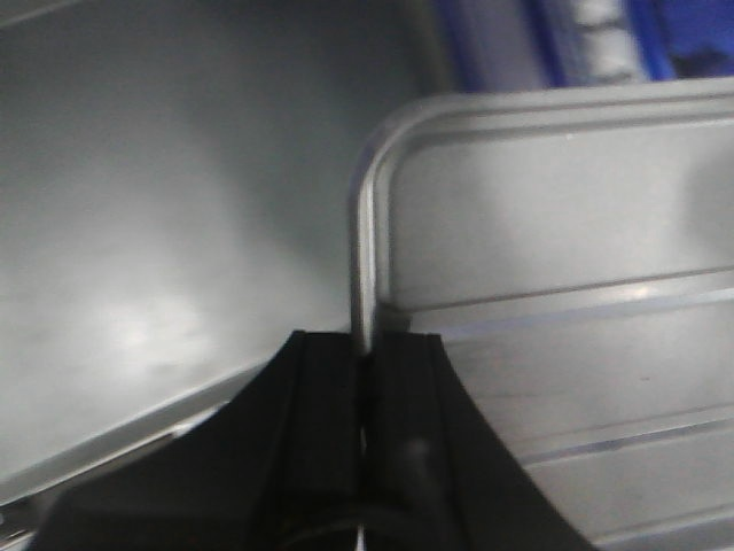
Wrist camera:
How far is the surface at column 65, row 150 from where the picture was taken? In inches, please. ~10.9 in.
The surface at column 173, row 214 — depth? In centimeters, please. ~29.0 cm.
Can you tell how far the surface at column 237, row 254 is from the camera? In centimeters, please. ~28.5 cm.
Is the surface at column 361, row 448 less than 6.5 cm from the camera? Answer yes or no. No.
